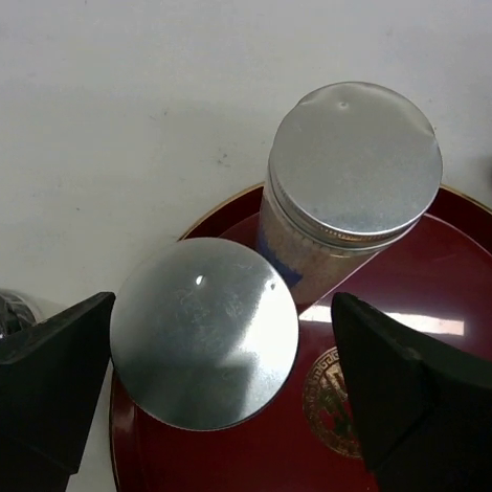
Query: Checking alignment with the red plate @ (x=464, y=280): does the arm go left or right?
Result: right
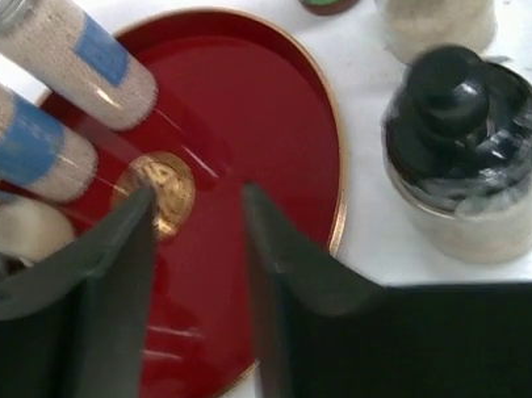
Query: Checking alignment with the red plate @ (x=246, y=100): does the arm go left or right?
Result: right
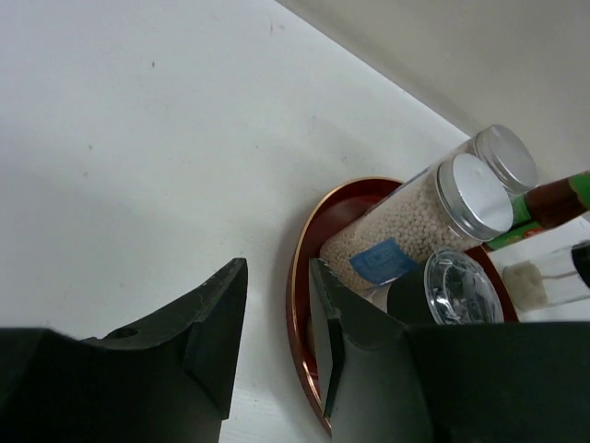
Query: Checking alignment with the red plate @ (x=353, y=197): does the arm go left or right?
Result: right
